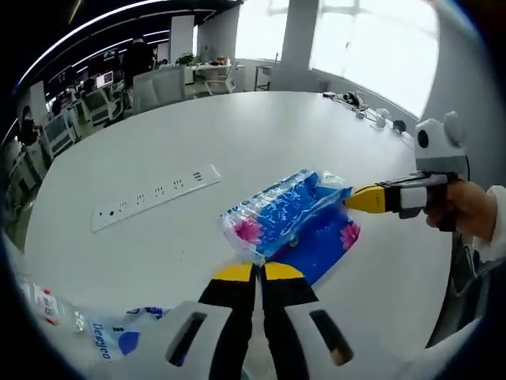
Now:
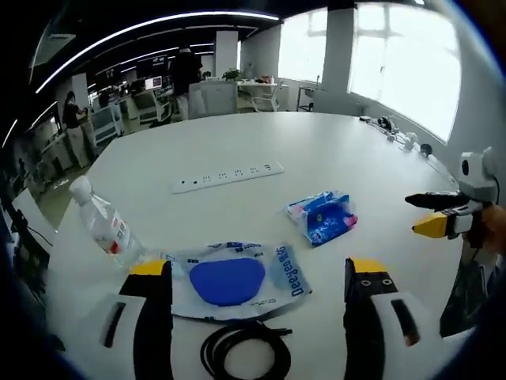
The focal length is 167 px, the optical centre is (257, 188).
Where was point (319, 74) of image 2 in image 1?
[277, 52]
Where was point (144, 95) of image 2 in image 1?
[95, 94]
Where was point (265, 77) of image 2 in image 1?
[220, 59]
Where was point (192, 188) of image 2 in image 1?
[110, 221]
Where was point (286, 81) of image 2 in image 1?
[243, 62]
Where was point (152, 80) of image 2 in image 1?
[103, 77]
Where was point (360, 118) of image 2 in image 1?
[324, 94]
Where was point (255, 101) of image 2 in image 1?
[209, 85]
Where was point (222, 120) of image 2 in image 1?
[159, 114]
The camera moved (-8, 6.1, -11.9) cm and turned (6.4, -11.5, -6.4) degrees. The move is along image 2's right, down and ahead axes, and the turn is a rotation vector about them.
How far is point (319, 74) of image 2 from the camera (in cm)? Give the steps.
Same point in image 1: (277, 52)
Lens distortion: too large to triangulate
Depth by eye ≈ 253.8 cm
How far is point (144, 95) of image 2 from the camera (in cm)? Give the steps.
Same point in image 1: (95, 94)
Lens distortion: too large to triangulate
Depth by eye ≈ 177.9 cm
